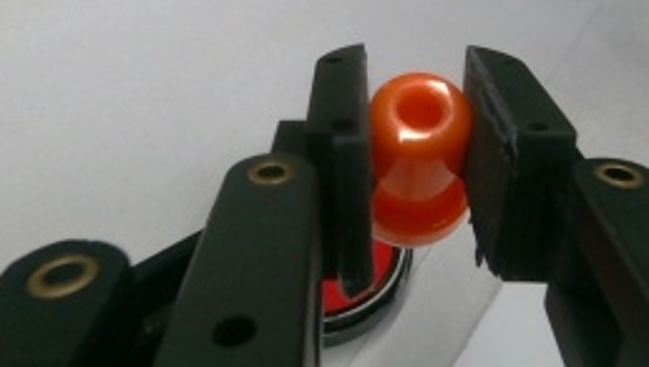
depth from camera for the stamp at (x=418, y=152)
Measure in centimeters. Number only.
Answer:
9.7
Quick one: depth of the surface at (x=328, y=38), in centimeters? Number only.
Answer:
26.8
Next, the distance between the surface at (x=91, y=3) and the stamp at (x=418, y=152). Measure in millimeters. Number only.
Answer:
226
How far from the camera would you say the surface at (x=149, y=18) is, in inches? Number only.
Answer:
10.4
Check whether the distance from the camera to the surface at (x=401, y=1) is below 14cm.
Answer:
no
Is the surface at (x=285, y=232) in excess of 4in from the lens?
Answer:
no
